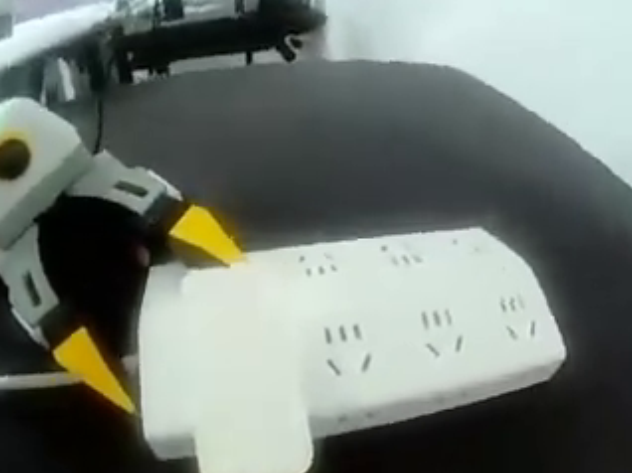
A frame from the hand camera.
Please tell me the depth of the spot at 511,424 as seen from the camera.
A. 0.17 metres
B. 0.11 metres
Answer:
A.
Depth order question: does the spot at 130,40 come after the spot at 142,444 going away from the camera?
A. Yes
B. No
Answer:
A.
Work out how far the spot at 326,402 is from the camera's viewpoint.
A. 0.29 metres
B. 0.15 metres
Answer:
B.
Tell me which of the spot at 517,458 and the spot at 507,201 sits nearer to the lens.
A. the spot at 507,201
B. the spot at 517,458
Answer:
B.
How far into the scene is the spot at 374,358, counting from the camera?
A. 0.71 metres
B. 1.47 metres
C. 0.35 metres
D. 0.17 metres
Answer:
D.
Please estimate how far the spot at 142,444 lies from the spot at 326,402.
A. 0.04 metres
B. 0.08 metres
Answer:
B.
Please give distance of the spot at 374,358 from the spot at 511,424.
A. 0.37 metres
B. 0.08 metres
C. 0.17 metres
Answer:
B.
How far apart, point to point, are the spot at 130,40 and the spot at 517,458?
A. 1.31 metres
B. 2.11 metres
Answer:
A.
